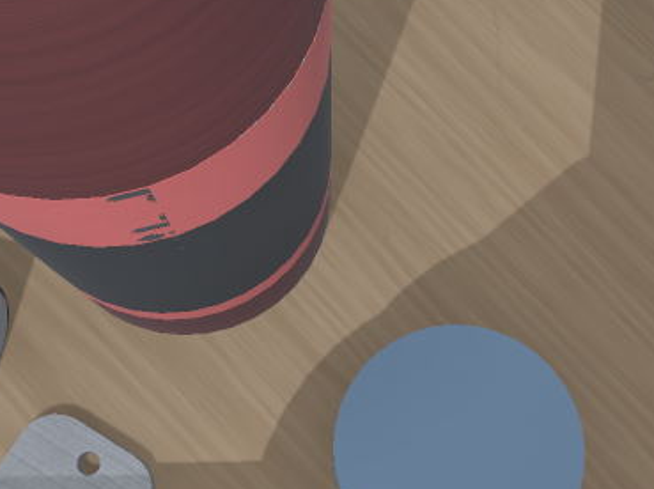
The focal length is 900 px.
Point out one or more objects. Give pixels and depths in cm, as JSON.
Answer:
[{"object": "bottle", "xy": [89, 71], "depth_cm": 6.9}, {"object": "cap", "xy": [458, 452], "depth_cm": 14.1}]

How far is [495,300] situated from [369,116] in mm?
41

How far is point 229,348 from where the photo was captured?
0.157m

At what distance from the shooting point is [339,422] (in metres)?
0.143

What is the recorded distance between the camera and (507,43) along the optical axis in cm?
17.3

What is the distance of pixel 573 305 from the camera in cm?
15.9

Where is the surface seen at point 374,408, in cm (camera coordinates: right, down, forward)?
(0.8, 2.6, 14.3)

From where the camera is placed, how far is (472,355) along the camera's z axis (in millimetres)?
146

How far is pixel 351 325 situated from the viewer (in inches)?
6.24

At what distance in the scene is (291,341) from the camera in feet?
0.517

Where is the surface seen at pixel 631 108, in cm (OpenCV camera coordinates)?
(5.7, -2.5, 16.9)

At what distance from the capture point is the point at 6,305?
154 millimetres
